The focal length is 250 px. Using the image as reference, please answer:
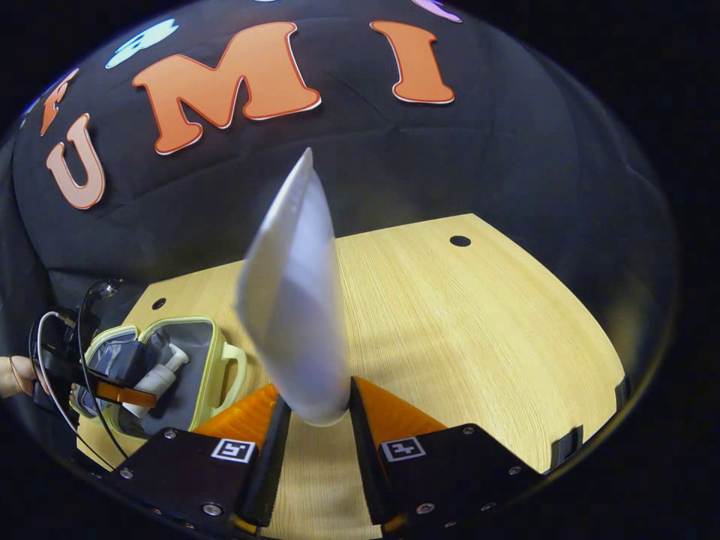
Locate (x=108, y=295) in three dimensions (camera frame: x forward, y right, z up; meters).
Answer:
(0.446, -0.800, -0.089)

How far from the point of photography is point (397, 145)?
46.8 cm

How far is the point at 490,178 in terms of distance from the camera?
0.59m

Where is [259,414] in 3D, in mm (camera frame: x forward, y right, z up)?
(90, -45, -80)

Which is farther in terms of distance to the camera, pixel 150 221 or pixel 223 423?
pixel 150 221

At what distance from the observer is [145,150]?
285 millimetres

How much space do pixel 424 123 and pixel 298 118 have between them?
27.7 cm

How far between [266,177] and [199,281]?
15.95 inches

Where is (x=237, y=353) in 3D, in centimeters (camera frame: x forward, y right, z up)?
(31.8, -18.6, -14.9)

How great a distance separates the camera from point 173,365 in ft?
1.02

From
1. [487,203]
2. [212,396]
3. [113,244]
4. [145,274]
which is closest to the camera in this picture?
[212,396]

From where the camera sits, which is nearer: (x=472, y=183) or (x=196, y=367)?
(x=196, y=367)

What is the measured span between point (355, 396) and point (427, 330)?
0.29 meters

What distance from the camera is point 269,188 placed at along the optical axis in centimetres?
47.3

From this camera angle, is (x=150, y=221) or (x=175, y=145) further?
(x=150, y=221)

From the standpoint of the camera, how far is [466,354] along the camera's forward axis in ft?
1.09

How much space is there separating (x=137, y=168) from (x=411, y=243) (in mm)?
699

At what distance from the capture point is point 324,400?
10.1 cm

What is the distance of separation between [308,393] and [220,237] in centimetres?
56.7

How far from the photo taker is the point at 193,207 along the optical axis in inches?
17.23

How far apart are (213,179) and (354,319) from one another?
440 mm

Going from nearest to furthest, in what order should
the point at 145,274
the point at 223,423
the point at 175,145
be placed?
the point at 223,423, the point at 175,145, the point at 145,274

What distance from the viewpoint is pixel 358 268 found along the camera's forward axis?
55.2cm
